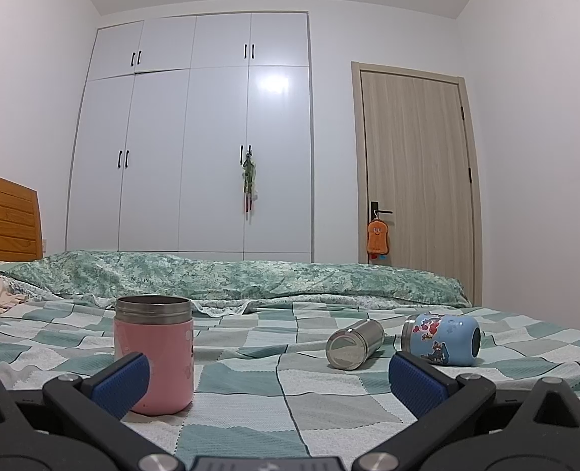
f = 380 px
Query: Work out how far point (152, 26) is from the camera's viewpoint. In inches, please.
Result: roughly 101.1 in
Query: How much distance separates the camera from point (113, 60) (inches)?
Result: roughly 99.4 in
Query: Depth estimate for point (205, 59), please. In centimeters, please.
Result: roughly 254.6 cm
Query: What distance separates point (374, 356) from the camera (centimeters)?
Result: roughly 60.7 cm
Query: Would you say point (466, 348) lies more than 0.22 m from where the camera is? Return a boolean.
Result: true
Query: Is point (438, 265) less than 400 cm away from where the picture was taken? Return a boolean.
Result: true
